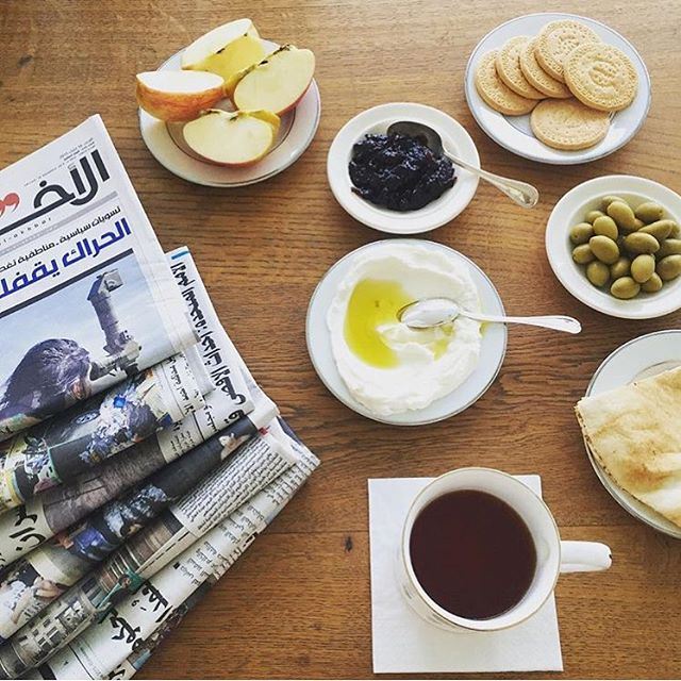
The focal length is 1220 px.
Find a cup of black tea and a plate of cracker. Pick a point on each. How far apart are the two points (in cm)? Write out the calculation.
Cup of black tea: pixel (485, 551), depth ≈ 74.1 cm
Plate of cracker: pixel (557, 87), depth ≈ 88.4 cm
Gap in the image plane ≈ 31.9 cm
Depth gap = 88.4 - 74.1 = 14.3 cm
Straight-line distance = √(gap in the image plane² + depth gap²) = √(31.9² + 14.3²) = 35.0 cm
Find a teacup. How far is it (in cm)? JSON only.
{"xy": [540, 534], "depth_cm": 72.3}
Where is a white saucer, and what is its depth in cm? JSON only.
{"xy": [439, 405], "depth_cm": 79.7}
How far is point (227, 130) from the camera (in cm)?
85.5
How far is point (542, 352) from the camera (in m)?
0.829
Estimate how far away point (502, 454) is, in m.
0.801
